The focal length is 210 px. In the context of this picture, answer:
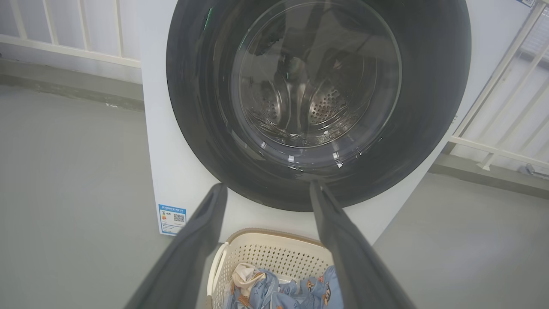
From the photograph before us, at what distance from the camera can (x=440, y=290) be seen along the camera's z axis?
25.68 inches

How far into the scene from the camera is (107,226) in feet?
1.933

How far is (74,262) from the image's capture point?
0.490 m

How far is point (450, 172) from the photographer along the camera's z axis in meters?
1.408

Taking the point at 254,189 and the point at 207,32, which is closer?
the point at 207,32

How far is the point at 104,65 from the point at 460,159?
8.451 feet

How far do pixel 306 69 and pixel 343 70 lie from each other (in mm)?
70

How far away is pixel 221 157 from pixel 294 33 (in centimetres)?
25.7

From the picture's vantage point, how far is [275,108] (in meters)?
0.434

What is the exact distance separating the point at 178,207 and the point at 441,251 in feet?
3.146

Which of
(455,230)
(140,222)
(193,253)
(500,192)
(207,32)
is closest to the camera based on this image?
(193,253)

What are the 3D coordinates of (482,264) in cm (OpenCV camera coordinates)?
(81.2, 38.2, 78.6)

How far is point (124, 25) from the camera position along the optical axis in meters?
1.093

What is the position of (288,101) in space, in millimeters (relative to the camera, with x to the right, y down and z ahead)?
(29, -132, 430)

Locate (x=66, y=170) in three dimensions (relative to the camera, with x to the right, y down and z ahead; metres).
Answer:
(-0.750, 0.014, 0.729)

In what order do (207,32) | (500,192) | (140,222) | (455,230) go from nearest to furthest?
(207,32)
(140,222)
(455,230)
(500,192)

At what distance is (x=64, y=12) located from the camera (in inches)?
41.38

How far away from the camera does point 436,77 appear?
1.095ft

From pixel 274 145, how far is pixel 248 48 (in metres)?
0.197

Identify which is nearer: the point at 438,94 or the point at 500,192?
the point at 438,94

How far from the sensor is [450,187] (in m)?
1.296

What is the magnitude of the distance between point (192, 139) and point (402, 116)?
1.287 feet
